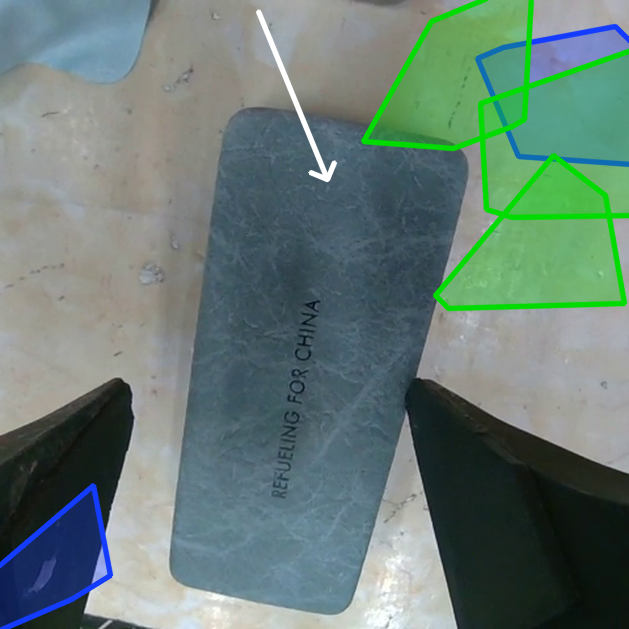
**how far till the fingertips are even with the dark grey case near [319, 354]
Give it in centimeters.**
approximately 0.7 centimetres

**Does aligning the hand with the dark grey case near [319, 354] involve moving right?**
yes

